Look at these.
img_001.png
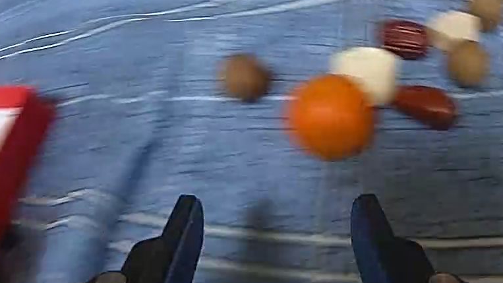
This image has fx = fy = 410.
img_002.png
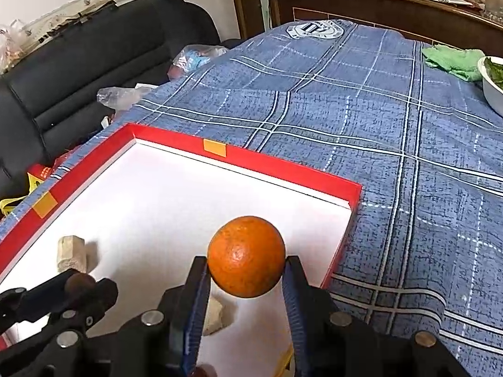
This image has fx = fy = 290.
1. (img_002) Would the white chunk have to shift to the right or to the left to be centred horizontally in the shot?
Right.
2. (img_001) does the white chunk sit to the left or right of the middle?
Right.
